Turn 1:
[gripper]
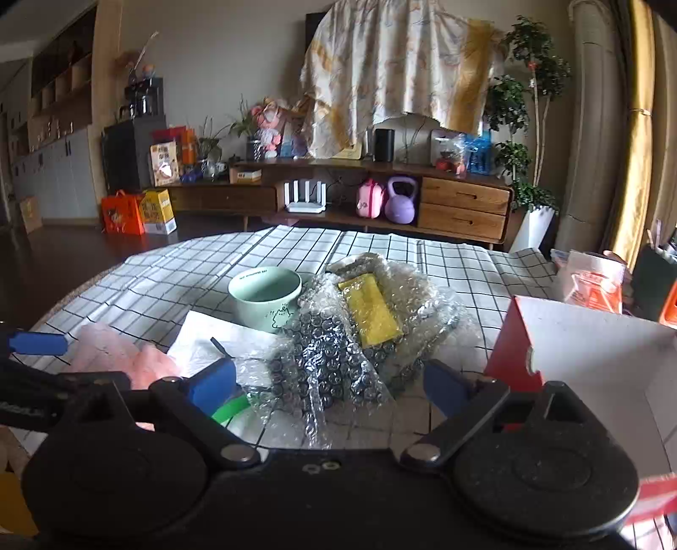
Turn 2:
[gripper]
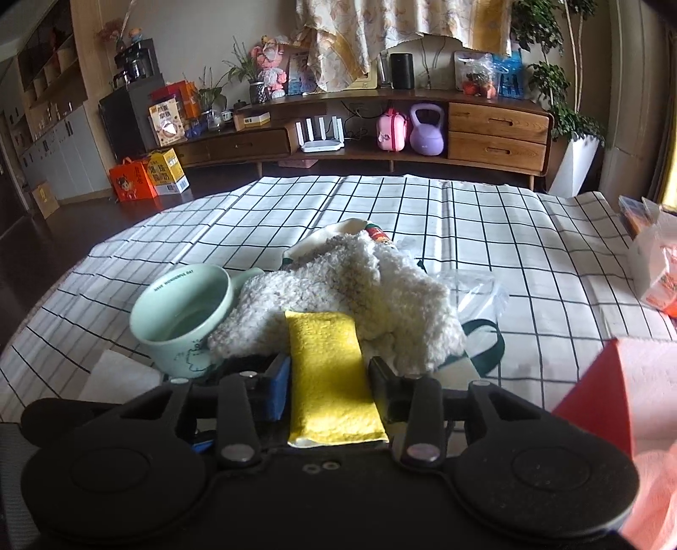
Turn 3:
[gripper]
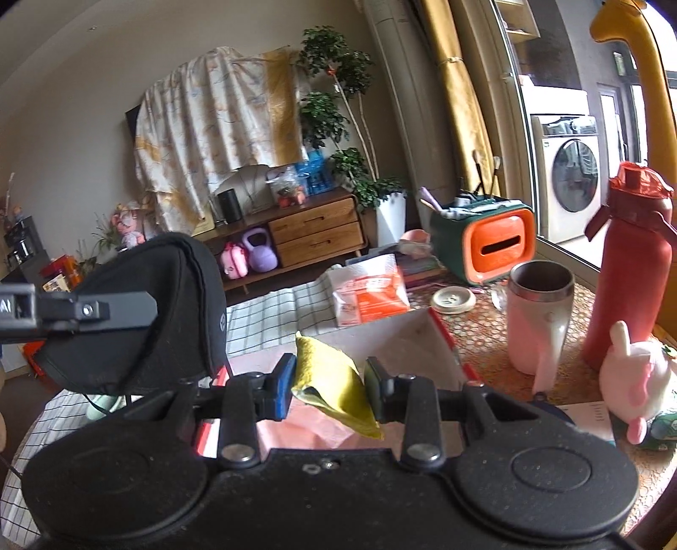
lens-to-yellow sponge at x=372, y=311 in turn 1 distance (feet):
1.1
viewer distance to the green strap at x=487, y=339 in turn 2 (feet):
0.6
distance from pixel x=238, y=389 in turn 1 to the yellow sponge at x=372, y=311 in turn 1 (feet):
0.5
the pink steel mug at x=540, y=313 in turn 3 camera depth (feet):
1.0
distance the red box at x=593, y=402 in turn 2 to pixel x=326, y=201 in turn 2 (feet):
1.4
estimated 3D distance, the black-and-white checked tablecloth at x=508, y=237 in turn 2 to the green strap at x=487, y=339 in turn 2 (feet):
0.7
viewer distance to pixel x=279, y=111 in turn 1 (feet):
6.1
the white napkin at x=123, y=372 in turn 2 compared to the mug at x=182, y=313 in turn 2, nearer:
white napkin
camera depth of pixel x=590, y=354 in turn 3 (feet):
1.0
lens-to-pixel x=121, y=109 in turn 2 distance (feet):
5.6
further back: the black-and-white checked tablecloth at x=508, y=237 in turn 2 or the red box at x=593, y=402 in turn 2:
black-and-white checked tablecloth
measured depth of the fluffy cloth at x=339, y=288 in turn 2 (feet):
0.7
